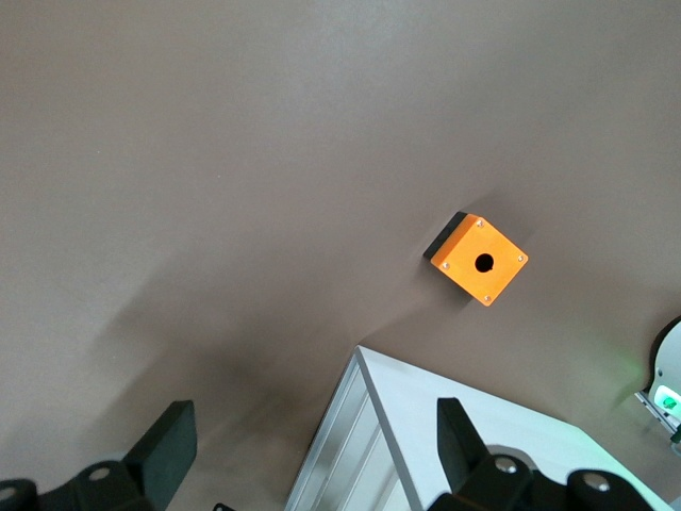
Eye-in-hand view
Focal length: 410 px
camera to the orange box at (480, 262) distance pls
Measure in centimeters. About 46.1cm.
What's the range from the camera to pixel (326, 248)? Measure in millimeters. It's roughly 493mm from the lens.
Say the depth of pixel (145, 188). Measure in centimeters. 45.8cm.
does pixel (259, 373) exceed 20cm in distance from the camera Yes.
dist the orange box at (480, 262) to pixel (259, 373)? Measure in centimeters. Straight line: 30.1cm.
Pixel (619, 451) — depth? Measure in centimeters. Pixel (619, 451) sits about 60.5cm away.
